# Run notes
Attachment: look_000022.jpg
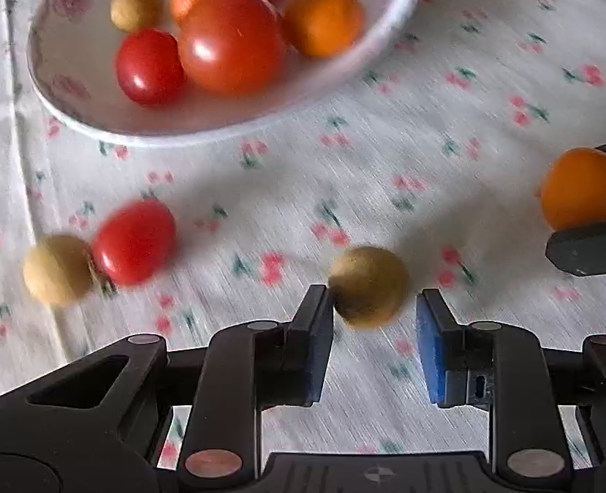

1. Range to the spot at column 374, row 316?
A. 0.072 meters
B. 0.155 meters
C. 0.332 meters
B.
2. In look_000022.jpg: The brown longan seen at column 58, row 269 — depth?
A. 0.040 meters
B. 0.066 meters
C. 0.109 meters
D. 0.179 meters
D.
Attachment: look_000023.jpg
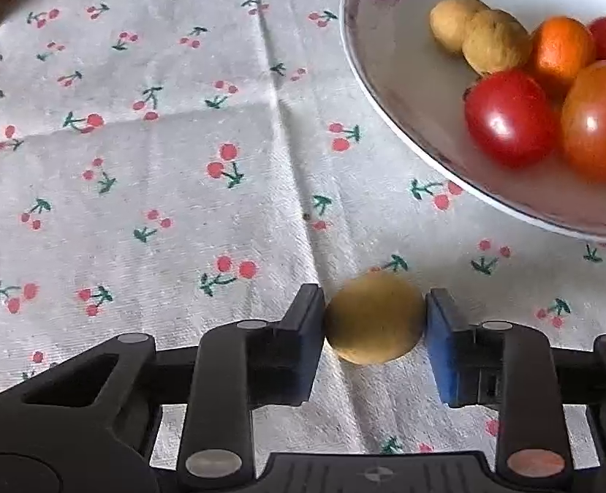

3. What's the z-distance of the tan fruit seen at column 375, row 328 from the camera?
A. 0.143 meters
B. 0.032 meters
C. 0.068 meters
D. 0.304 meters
A.
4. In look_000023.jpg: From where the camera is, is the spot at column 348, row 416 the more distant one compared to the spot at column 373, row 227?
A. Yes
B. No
B.
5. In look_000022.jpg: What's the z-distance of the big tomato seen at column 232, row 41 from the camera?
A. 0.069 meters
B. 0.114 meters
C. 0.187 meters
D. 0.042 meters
C.
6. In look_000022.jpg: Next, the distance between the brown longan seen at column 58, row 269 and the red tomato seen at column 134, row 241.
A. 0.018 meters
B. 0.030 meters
B.
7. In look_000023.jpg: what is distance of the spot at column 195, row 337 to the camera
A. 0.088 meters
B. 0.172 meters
B.
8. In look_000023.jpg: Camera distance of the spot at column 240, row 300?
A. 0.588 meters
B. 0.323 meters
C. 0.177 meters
C.
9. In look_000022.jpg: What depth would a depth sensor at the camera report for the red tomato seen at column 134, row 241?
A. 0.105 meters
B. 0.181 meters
B.
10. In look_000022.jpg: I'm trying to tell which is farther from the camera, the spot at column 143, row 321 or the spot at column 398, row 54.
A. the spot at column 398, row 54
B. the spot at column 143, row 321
A.
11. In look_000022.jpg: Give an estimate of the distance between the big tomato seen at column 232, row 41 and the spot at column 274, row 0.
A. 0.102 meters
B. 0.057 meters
B.
